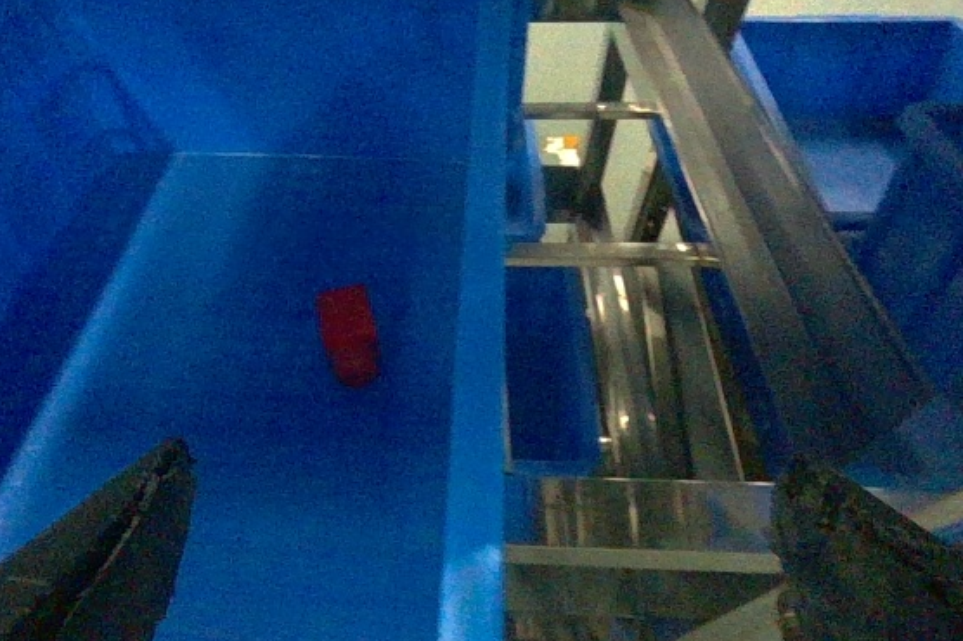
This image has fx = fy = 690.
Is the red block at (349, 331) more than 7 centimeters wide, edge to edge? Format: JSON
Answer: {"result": false}
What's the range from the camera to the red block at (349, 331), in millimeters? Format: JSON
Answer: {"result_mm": 395}
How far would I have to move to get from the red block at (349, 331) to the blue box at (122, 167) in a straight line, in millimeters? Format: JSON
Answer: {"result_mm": 280}
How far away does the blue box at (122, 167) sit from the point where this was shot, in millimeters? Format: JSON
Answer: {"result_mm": 549}
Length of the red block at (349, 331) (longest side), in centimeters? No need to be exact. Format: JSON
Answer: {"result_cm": 6}
